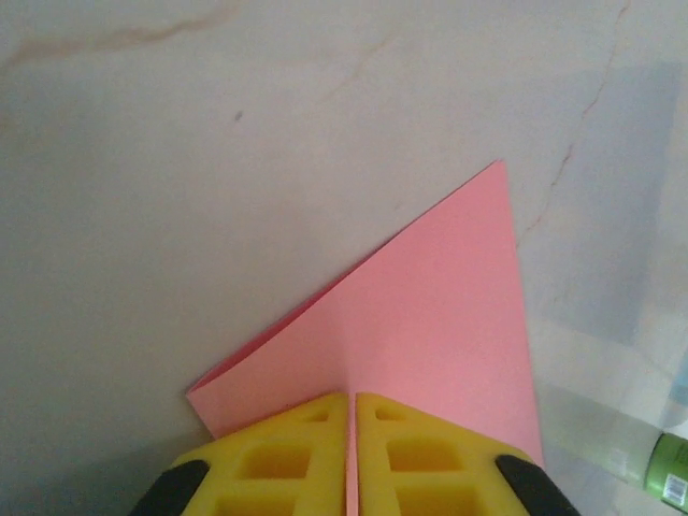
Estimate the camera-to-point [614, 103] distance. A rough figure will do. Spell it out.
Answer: Six inches
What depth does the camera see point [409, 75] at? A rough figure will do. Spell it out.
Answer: Four inches
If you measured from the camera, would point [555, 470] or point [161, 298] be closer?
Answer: Point [161, 298]
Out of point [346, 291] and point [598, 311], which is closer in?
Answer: Point [346, 291]
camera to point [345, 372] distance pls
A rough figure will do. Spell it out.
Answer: Four inches
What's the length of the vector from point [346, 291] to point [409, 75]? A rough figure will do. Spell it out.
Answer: Two inches
